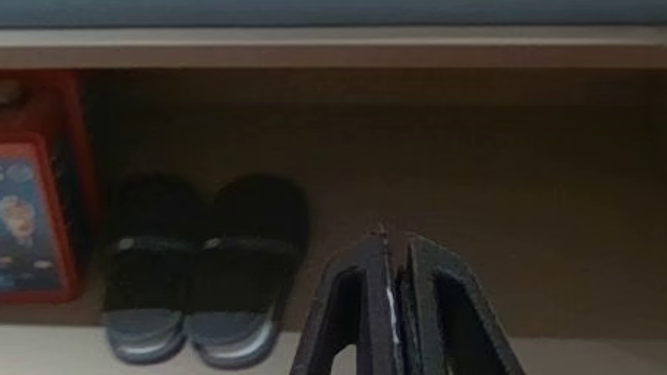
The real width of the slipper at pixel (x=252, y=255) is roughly 0.101m.
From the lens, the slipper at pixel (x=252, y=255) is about 0.998m away.
